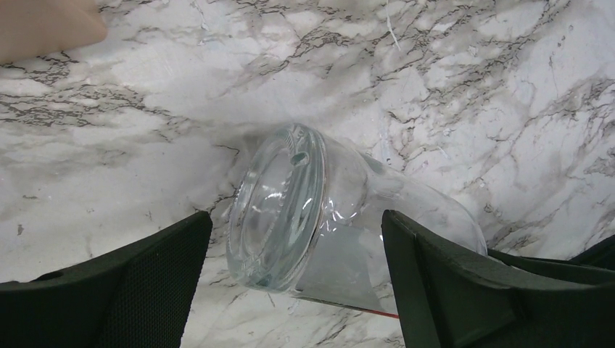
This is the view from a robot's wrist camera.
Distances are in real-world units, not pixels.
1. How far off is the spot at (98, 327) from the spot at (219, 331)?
About 18.7 cm apart.
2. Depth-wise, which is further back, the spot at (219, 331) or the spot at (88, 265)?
Farther: the spot at (219, 331)
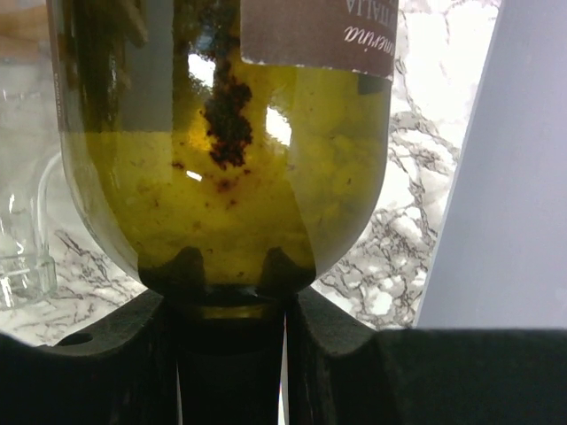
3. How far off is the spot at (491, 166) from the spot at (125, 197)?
About 35.4 cm apart.
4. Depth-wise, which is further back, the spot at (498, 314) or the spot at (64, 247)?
Farther: the spot at (498, 314)
